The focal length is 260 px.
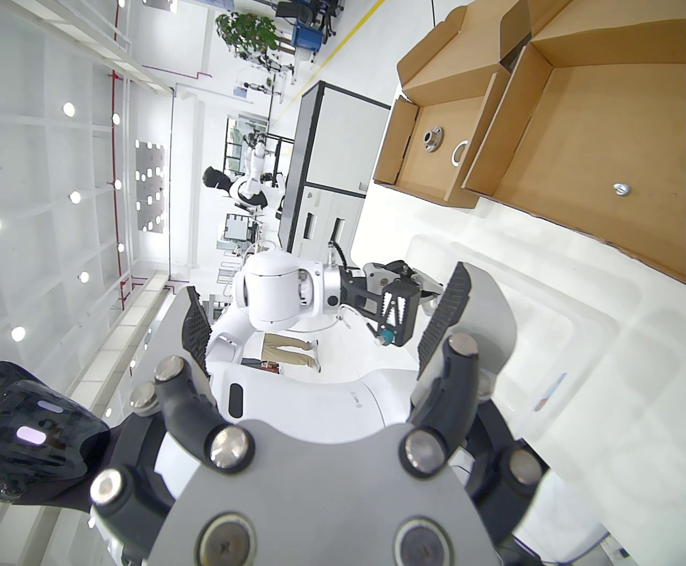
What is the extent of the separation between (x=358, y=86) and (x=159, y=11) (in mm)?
4212

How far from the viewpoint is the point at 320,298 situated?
34.4cm

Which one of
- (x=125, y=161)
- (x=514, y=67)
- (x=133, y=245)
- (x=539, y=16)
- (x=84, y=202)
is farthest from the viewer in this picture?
(x=133, y=245)

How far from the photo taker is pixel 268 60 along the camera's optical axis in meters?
4.328

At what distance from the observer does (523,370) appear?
0.358 metres

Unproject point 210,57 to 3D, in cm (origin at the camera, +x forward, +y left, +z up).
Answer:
(449.4, 216.4, 399.5)

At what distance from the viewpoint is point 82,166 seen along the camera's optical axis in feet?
12.764

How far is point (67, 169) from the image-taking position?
3599mm

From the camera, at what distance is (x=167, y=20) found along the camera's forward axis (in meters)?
4.084

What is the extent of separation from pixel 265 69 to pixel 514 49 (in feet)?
18.931

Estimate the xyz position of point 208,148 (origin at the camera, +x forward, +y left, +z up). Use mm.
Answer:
(5052, 2410, 2521)

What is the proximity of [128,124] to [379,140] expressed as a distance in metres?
5.678

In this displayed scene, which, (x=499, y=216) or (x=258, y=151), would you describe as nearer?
(x=499, y=216)

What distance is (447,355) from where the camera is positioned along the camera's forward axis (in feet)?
0.239

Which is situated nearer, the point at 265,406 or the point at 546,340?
the point at 546,340

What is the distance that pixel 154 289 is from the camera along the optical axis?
551.1cm

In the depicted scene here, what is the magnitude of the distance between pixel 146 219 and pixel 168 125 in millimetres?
1931

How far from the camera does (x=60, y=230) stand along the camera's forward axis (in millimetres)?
3681

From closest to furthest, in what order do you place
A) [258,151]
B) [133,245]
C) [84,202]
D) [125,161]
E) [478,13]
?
[478,13] < [258,151] < [84,202] < [125,161] < [133,245]

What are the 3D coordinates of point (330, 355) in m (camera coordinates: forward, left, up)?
(3.299, 0.004, -1.024)

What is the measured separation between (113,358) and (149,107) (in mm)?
4669

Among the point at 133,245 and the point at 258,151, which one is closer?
the point at 258,151

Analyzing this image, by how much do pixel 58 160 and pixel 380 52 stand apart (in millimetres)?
4493
